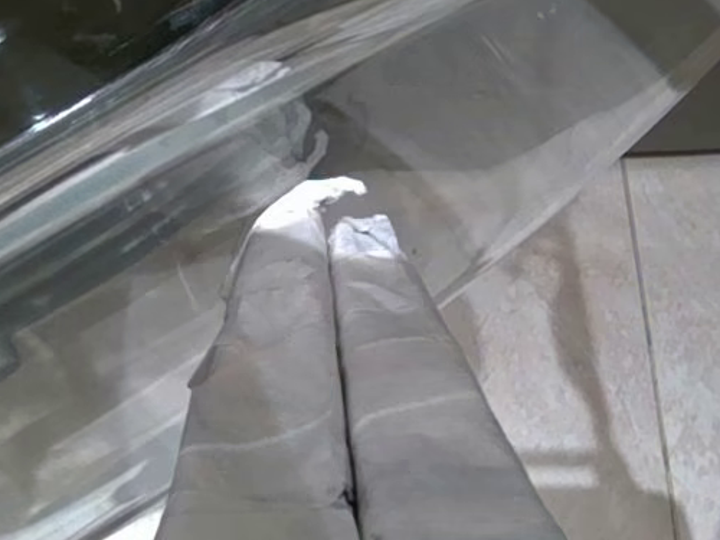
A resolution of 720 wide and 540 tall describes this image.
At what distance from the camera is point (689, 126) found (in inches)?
30.36

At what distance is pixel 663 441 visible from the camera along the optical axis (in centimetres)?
75.3

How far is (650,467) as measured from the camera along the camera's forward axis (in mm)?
746

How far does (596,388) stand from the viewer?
2.492 ft

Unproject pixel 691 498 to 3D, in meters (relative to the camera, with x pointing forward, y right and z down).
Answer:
(0.742, 0.248, 0.174)

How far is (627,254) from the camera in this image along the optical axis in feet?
2.63

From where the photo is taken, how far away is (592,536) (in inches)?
28.41

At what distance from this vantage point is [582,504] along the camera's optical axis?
2.386 feet

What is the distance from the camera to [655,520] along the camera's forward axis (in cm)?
73.2

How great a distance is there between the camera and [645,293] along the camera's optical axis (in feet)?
2.60
